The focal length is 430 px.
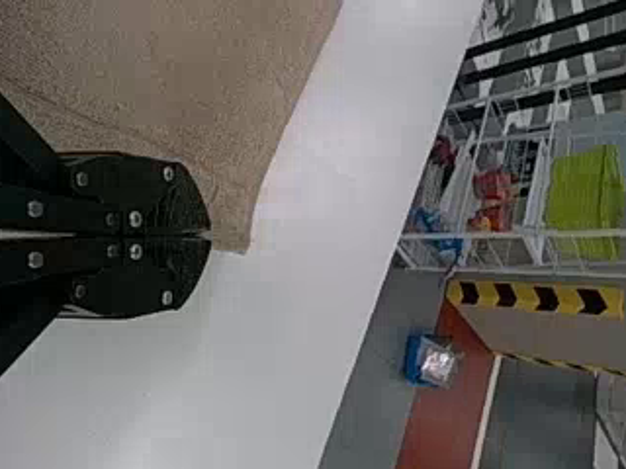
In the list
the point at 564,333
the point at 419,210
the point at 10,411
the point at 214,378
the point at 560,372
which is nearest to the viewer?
the point at 10,411

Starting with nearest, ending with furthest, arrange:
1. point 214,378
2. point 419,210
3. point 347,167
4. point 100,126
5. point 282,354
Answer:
1. point 100,126
2. point 214,378
3. point 282,354
4. point 347,167
5. point 419,210

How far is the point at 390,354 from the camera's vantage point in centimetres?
180.4

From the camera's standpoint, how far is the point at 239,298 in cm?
29.5

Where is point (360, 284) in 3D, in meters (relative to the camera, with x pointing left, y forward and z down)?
(-0.045, 0.386, 0.045)

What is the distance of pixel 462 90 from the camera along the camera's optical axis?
7.665ft

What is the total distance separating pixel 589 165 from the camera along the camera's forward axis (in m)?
1.32

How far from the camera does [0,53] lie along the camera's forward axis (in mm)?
207

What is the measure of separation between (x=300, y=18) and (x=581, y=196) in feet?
4.21

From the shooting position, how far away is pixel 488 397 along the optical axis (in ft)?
8.40

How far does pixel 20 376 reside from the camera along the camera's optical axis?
207 mm

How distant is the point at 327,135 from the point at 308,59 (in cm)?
6.3

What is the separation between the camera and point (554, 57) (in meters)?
2.04

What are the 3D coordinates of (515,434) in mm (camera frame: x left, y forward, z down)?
(-1433, 2868, 1420)

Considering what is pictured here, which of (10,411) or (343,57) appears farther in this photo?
(343,57)

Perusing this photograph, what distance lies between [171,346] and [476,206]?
148.8cm

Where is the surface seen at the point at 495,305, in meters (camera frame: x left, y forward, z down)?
(-0.900, 2.008, 0.351)

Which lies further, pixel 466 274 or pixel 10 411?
pixel 466 274

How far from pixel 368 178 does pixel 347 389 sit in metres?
1.36

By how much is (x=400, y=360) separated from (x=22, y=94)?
6.048 ft

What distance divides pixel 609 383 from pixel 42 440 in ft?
21.63

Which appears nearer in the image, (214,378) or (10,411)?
(10,411)

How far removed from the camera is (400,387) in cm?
185.9
